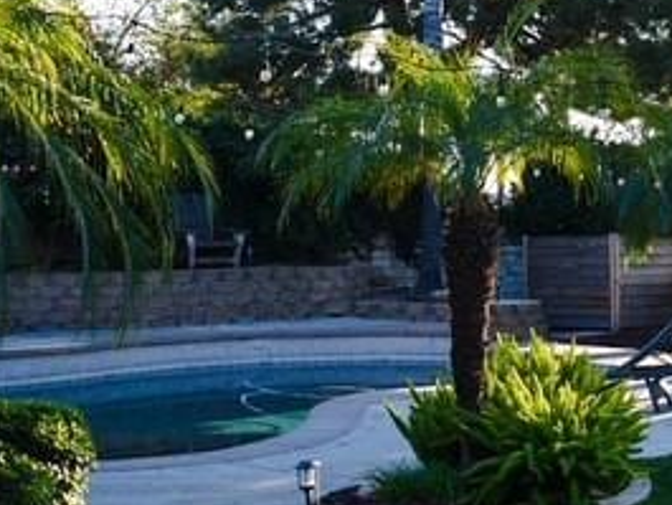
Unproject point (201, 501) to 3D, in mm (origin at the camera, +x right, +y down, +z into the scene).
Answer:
(-784, 1467, 8823)

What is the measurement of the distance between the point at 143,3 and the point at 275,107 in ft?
34.2

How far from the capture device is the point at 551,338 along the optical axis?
65.6 feet

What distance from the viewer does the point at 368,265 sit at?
77.5 ft

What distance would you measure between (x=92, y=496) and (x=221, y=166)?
14228mm

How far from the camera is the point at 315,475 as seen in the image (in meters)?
7.58

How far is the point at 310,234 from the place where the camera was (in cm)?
2333

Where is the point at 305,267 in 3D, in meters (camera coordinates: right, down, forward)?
(-0.46, 0.23, 22.69)

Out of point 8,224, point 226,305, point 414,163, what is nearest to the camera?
point 8,224

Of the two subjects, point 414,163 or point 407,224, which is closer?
point 414,163

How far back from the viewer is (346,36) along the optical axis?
24.3m

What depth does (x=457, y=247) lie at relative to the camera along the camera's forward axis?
27.1ft

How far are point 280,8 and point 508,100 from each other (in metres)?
17.2

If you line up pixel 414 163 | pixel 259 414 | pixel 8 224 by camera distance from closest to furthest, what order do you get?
pixel 8 224 < pixel 414 163 < pixel 259 414

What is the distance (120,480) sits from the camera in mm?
9614

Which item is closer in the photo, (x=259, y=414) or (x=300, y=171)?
(x=300, y=171)

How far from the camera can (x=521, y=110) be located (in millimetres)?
7906

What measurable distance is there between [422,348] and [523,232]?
4.71 m

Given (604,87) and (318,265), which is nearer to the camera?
(604,87)

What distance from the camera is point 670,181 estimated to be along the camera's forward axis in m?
14.9

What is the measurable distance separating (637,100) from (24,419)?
4.13 metres

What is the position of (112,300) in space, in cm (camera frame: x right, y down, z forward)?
(-307, 65, 2055)

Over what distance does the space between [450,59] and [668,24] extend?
11210 millimetres
